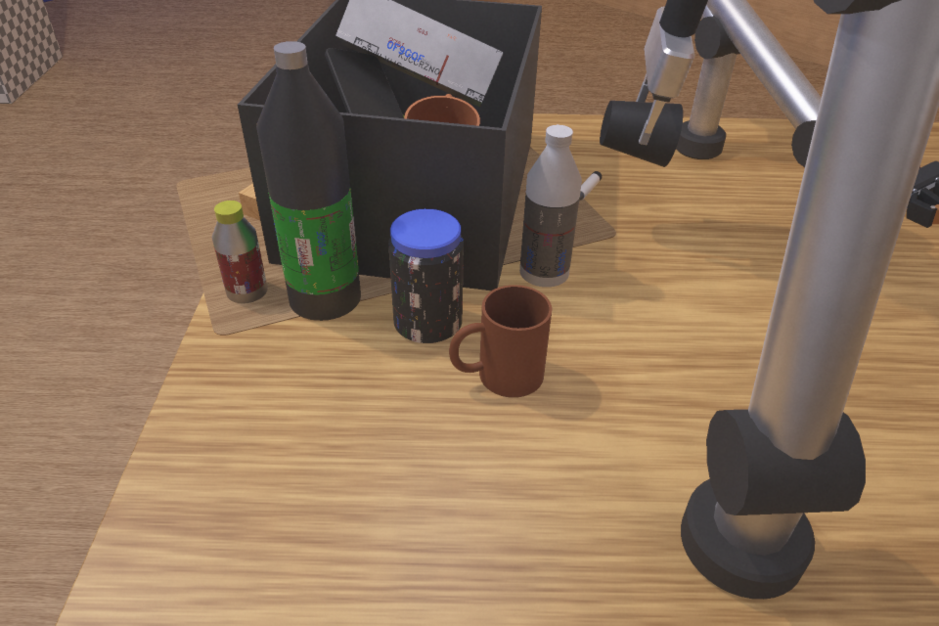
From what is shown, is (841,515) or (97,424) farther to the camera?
(97,424)

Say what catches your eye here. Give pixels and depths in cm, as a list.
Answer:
- mug [507, 347]: 74.3 cm
- jar [426, 275]: 77.8 cm

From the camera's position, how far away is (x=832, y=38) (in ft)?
10.13

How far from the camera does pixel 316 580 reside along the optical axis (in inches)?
24.65

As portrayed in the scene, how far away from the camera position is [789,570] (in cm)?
60.3

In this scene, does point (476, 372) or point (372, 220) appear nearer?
point (476, 372)

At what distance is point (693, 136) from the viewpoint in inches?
46.26

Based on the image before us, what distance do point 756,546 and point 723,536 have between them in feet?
0.09

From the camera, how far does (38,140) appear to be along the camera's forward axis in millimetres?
2532

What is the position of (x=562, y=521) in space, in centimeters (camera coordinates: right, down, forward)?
(8.6, 19.2, 67.4)

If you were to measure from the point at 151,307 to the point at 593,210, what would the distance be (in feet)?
4.24

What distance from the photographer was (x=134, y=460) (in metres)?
0.72

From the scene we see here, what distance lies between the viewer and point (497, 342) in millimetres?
745

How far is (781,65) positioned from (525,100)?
1.124 feet

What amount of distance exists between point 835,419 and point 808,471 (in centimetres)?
4.5

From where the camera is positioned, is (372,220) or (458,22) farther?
(458,22)

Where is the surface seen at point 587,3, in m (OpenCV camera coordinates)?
(0.594, -1.561, 3.706)

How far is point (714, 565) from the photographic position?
0.61m
